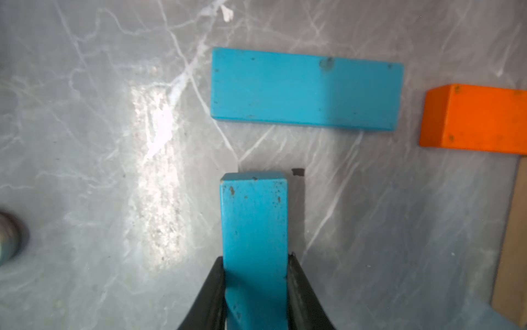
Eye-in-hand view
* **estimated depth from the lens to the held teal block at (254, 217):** 80 millimetres
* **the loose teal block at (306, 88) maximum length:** 88 millimetres
